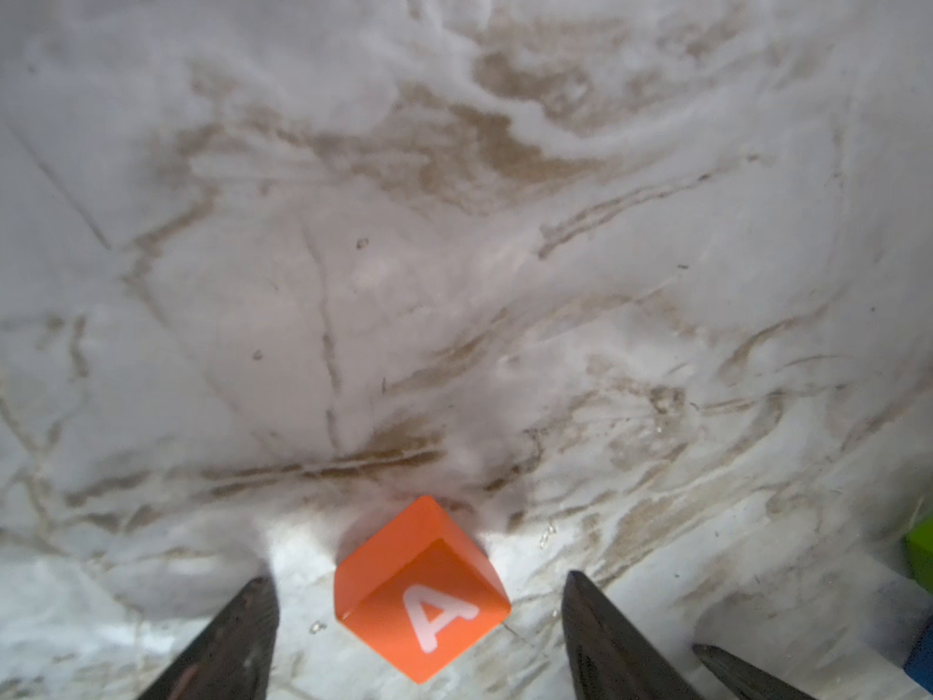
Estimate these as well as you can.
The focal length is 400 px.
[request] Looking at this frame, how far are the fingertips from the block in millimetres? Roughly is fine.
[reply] 11 mm
